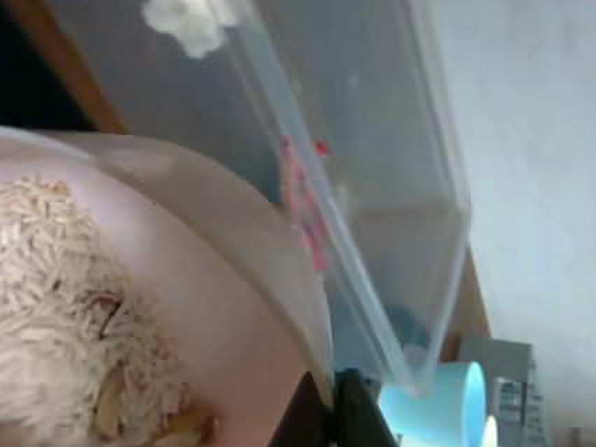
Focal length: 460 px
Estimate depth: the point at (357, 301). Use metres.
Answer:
0.208
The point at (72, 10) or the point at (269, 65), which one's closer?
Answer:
point at (269, 65)
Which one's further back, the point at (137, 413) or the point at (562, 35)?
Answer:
point at (562, 35)
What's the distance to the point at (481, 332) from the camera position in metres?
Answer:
0.797
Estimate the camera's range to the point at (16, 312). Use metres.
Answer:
0.130
